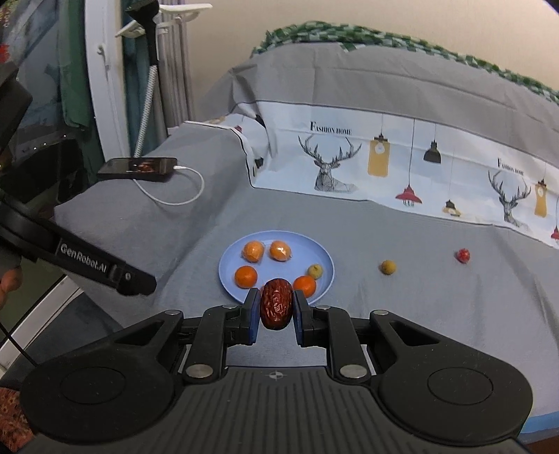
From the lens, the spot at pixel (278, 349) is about 13.6 inches away.
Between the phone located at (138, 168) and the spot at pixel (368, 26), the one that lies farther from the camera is the spot at pixel (368, 26).
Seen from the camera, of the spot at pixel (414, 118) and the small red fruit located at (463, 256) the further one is the spot at pixel (414, 118).
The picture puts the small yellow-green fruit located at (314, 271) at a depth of 17.4 inches.
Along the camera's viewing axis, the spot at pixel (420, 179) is 26.9 inches out.
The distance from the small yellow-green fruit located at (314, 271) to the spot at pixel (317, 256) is 1.9 inches.
